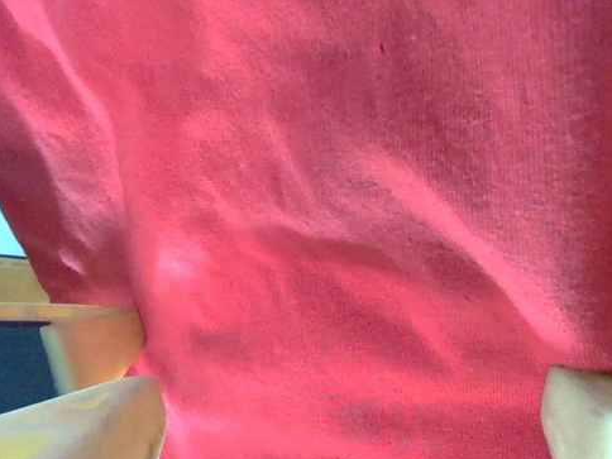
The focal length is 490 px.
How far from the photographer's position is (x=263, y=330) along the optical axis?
13.4cm

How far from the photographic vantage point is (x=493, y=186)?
0.078m

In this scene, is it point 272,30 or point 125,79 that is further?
point 125,79

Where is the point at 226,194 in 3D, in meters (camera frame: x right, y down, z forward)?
(-0.019, -0.009, 0.121)

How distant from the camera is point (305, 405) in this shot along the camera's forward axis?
0.134 m

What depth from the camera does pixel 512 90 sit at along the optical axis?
7.2 centimetres

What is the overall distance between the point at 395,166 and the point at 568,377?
0.156 ft

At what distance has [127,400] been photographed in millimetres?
84

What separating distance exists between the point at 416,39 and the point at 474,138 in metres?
0.019

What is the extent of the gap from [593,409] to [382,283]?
4.6cm

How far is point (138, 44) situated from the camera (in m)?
0.123

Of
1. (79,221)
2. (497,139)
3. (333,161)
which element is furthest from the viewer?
(79,221)

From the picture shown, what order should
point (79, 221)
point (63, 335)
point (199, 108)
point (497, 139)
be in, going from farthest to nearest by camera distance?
point (79, 221), point (63, 335), point (199, 108), point (497, 139)

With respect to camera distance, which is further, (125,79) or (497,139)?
(125,79)

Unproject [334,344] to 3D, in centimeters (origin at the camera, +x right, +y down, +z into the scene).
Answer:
(0.7, 2.7, 11.9)

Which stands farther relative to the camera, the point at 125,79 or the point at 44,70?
the point at 44,70

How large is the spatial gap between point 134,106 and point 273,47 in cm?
5.4

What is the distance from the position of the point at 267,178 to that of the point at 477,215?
0.049 meters

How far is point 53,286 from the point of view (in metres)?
0.207

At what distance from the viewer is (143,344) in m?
0.179

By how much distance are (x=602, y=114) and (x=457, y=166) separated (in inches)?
0.91

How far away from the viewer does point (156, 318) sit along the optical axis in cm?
16.4

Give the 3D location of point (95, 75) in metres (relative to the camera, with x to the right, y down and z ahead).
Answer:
(-0.059, -0.043, 0.140)
